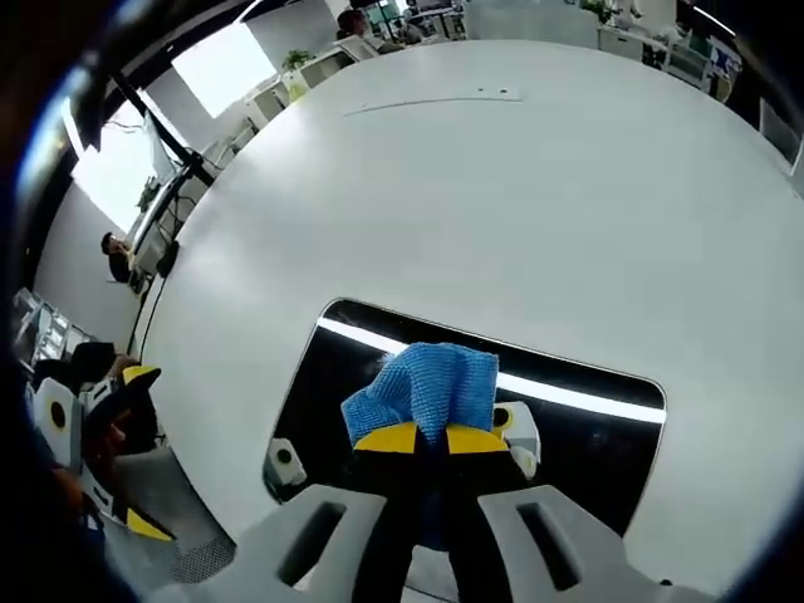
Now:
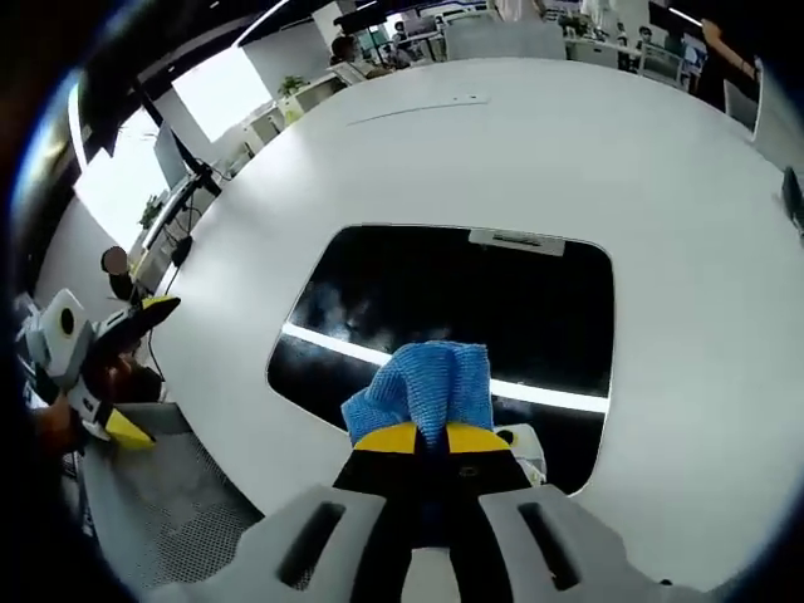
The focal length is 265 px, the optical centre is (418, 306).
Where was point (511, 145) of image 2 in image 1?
[564, 178]
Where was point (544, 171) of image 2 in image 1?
[608, 233]
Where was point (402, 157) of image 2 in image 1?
[419, 178]
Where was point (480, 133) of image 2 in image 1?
[522, 151]
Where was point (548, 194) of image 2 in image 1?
[613, 277]
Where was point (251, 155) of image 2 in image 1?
[255, 130]
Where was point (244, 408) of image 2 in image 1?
[248, 495]
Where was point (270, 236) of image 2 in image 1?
[255, 275]
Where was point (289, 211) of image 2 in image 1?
[276, 240]
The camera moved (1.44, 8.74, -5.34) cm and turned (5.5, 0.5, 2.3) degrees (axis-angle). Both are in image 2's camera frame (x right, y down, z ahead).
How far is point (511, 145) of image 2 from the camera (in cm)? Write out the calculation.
Match in image 1: (564, 178)
Lens distortion: too large to triangulate
Estimated depth ≈ 25.0 cm
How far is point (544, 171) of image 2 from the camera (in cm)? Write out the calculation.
Match in image 1: (608, 233)
Lens distortion: too large to triangulate
Estimated depth ≈ 21.3 cm
